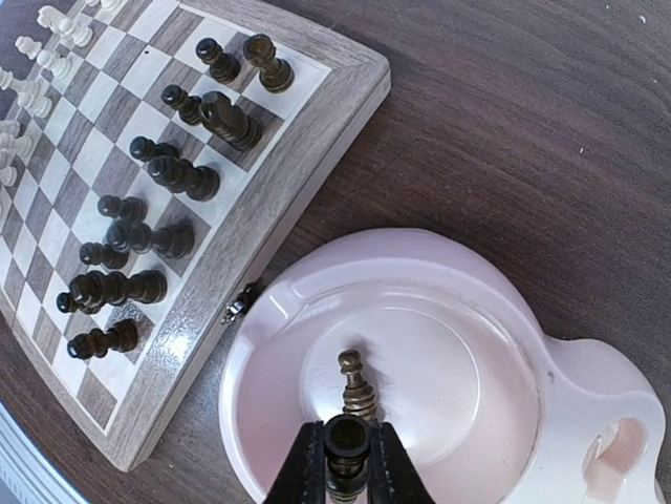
ok so the spot at pixel 84,209 and the spot at pixel 531,467, which one is further away from the camera in this shot
A: the spot at pixel 531,467
B: the spot at pixel 84,209
=> B
I want to know how far the spot at pixel 131,180 is from the camera.
A: 23.1 inches
B: 6.7 inches
C: 42.7 inches
D: 12.5 inches
=> B
distance camera the spot at pixel 147,208
A: 6.6 inches
B: 10.7 inches
C: 17.4 inches
=> A
